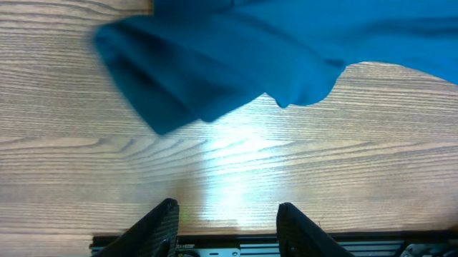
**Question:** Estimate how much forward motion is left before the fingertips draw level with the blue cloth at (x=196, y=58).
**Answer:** The blue cloth at (x=196, y=58): 184 millimetres.

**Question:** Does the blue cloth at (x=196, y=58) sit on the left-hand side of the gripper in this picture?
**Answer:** yes

